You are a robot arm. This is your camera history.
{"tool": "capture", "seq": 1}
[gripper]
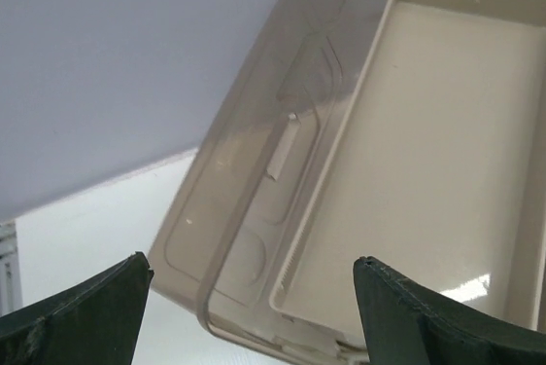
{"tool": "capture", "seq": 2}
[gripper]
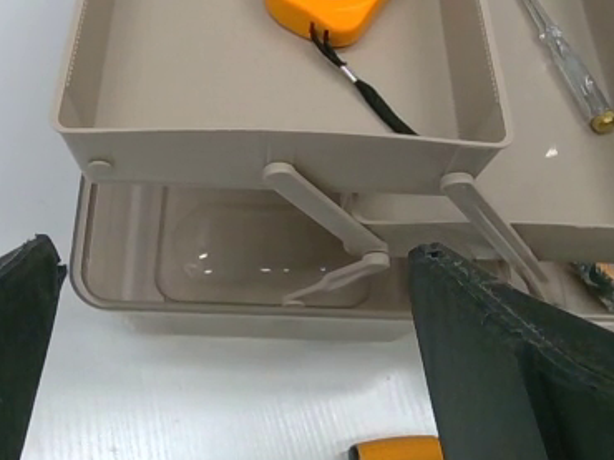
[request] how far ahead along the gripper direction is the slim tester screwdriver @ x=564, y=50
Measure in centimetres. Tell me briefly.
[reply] Roughly 22.3 centimetres.
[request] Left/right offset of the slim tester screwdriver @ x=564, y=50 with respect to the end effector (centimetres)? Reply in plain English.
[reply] 19.0 centimetres to the right to line up with the slim tester screwdriver @ x=564, y=50.
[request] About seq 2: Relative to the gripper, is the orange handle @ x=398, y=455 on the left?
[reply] No
